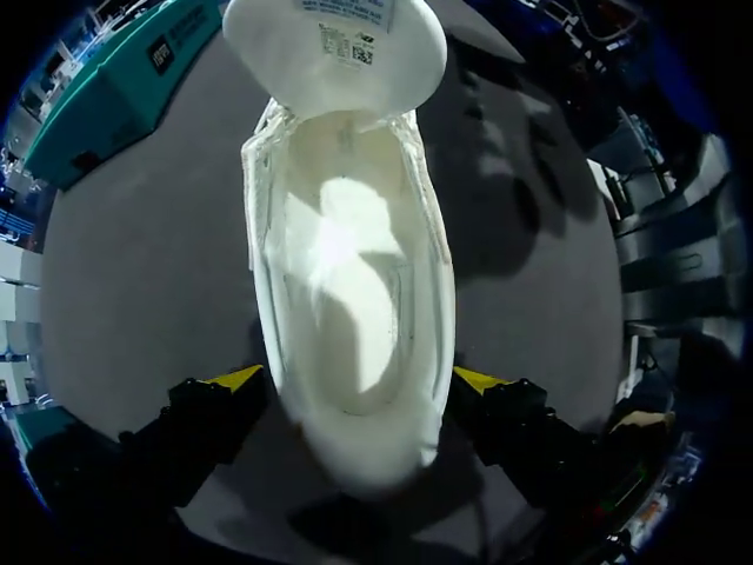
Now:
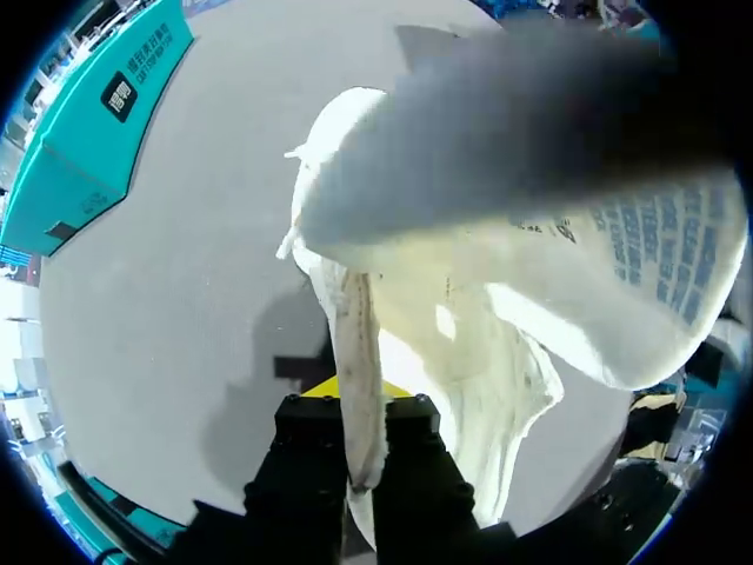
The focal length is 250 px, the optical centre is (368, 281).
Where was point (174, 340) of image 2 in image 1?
[170, 233]
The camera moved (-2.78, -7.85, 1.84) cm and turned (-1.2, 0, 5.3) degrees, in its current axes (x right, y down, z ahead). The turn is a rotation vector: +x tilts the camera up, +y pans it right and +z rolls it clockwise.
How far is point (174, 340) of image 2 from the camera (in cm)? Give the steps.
In image 1: (170, 233)
Lens distortion: too large to triangulate
Depth ≈ 15.2 cm
